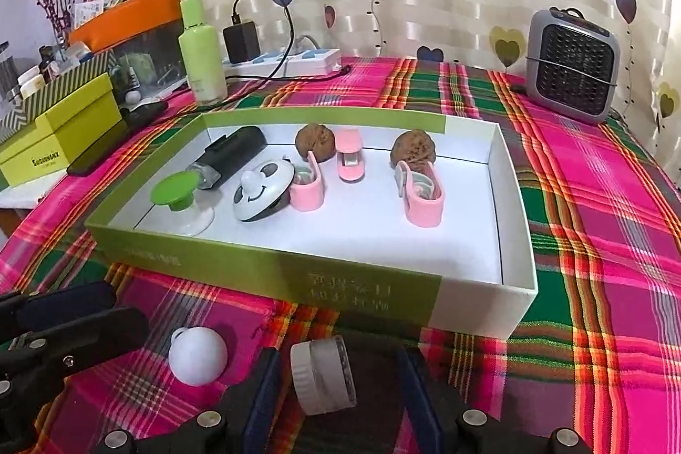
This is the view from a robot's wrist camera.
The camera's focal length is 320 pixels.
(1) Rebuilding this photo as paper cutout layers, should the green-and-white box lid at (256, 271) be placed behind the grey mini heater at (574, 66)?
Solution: no
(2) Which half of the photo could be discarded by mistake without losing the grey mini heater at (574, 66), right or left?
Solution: left
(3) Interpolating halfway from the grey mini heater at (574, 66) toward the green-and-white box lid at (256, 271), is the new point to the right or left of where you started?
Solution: left
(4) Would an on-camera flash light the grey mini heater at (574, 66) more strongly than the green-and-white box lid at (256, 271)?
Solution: no
